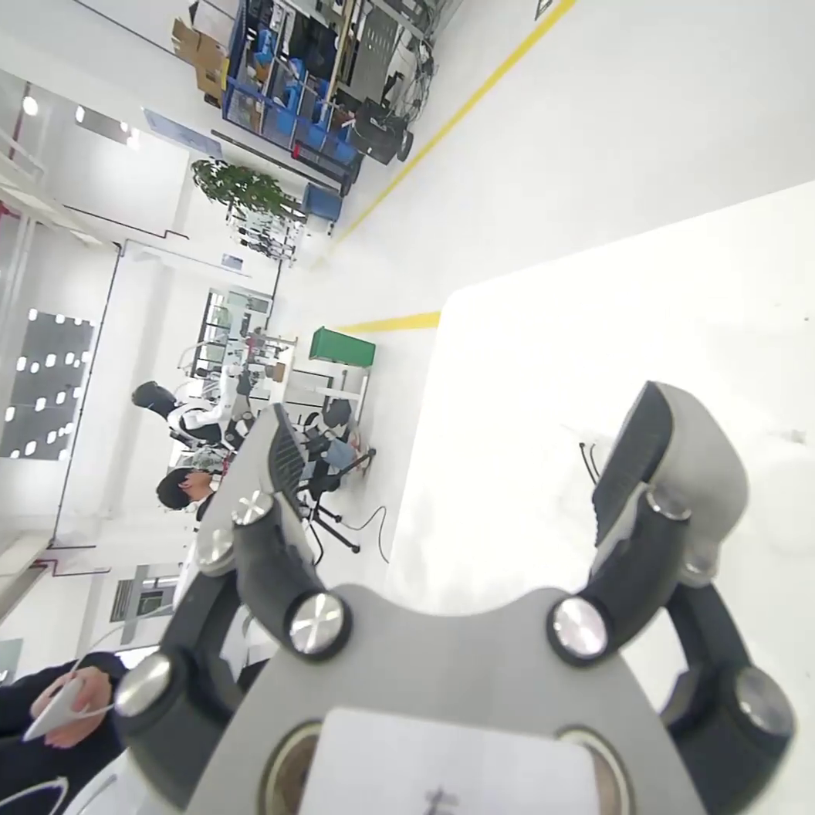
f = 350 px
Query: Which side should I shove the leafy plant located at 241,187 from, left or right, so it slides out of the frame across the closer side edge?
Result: right
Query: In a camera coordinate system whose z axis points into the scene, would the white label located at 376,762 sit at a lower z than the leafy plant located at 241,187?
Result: yes
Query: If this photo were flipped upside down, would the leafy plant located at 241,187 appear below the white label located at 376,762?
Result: yes
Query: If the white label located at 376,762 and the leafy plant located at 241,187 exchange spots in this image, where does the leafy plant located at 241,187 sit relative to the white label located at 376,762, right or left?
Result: right
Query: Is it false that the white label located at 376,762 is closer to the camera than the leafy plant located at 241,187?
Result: no
